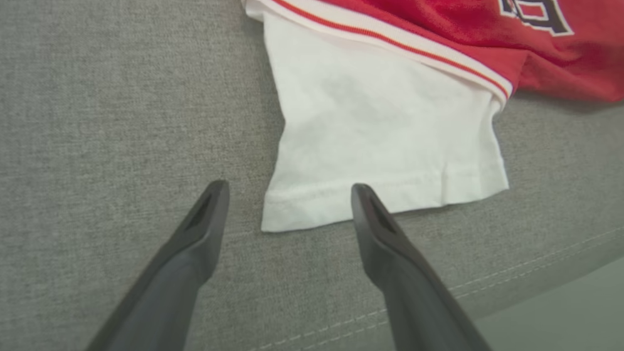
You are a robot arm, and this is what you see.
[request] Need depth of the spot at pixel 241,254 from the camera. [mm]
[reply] 122 millimetres
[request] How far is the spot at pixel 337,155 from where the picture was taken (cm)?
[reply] 13.7 centimetres
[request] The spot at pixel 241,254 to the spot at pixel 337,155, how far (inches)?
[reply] 2.3 inches
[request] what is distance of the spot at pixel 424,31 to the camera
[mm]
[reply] 174 millimetres
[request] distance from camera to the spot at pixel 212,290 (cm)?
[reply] 11.6 centimetres
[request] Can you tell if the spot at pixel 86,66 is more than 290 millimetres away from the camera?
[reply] No
